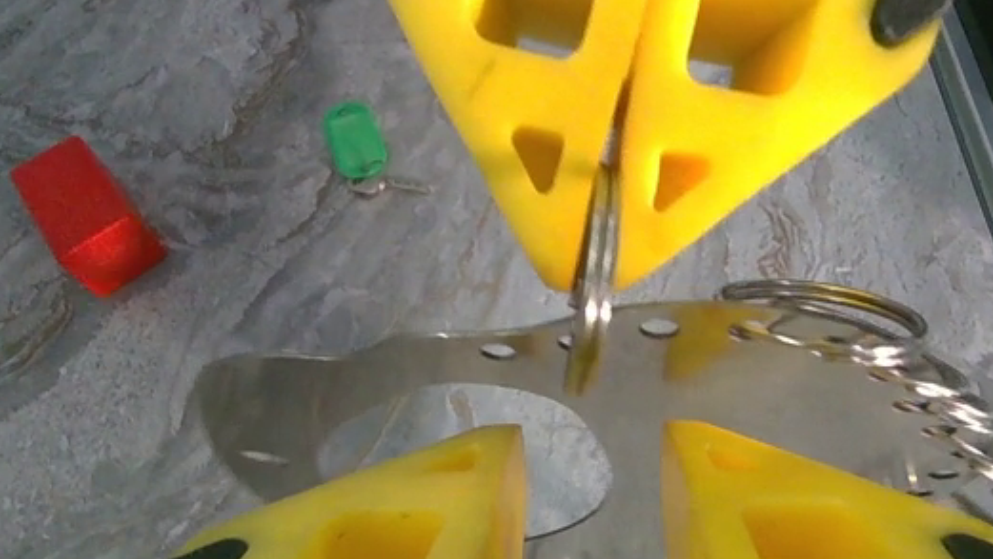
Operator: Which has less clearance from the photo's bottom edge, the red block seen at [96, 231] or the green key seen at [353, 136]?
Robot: The red block.
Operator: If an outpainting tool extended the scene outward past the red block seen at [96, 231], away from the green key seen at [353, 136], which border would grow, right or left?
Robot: Left.
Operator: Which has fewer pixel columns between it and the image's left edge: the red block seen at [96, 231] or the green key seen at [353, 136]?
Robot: The red block.
